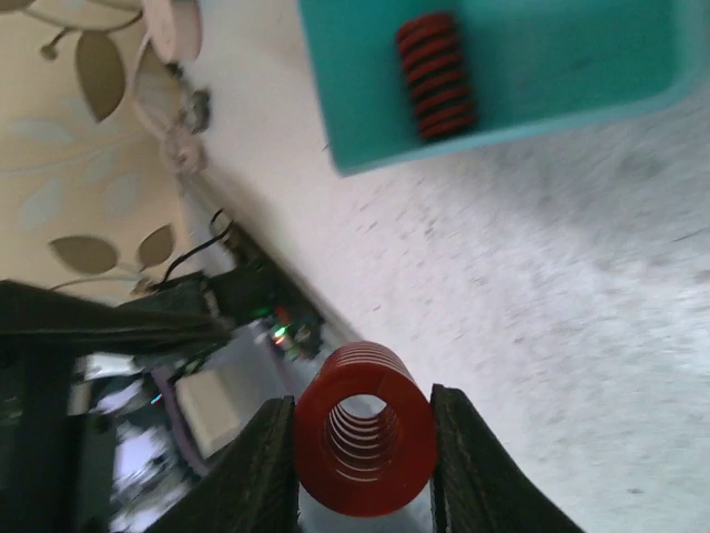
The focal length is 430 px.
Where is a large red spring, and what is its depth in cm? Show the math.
Pixel: (427, 41)
Edge pixels: (407, 83), (463, 69)
Span in pixels = sqrt((463 - 407)^2 + (83 - 69)^2) = 58 px
Actual span ≈ 2.6 cm
Distance from the camera = focal length * actual span / span in pixels = 430 * 2.6 / 58 = 19.3 cm
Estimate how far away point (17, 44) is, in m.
0.502
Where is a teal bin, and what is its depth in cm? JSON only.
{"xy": [556, 63], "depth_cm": 17.3}
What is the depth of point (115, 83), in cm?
58.2
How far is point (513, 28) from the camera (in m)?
0.184
